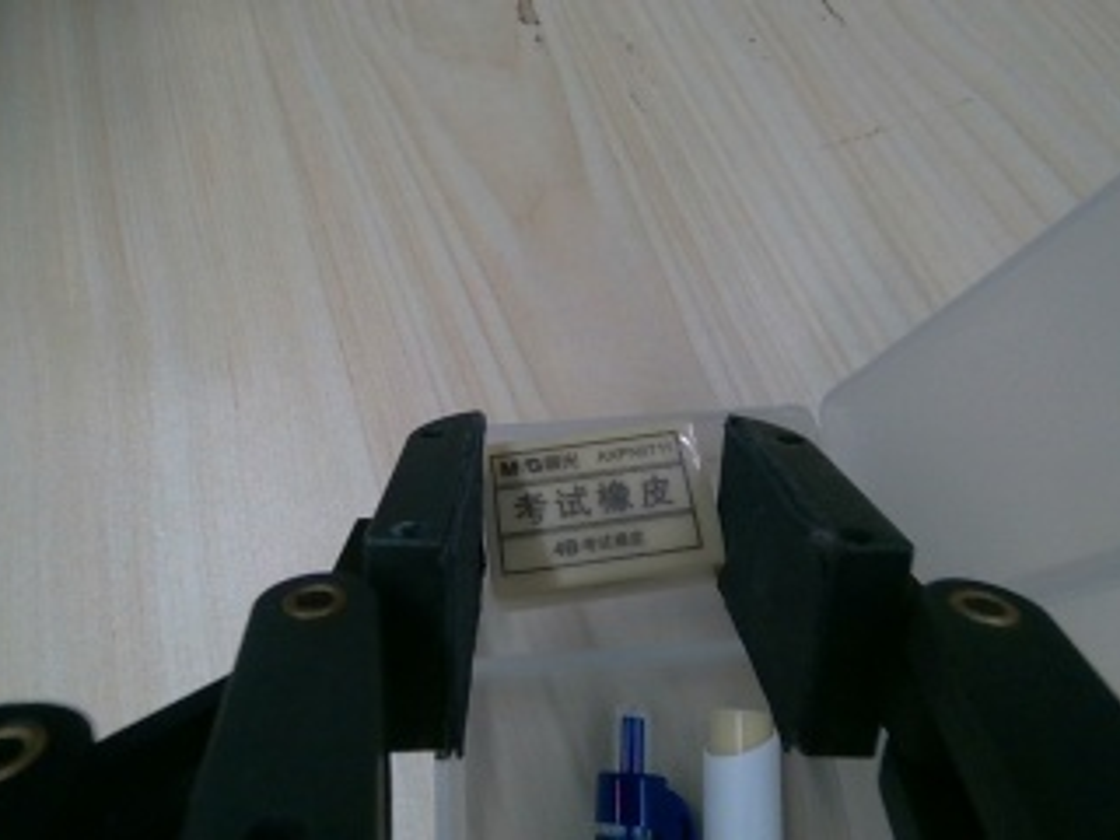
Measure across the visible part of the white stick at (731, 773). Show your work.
Physical size ≈ 1.2 cm
Edges: (705, 773), (778, 773)
Size in pixels = 778 - 705 = 73 px
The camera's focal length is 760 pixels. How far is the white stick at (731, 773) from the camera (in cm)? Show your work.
Depth = focal length · physical size / size in pixels = 760 · 1.2 / 73 = 12.5 cm
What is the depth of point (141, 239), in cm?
18.7
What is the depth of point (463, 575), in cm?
7.8
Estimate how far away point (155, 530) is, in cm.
15.6
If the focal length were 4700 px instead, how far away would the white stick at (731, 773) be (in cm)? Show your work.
Depth = focal length · physical size / size in pixels = 4700 · 1.2 / 73 = 77.3 cm
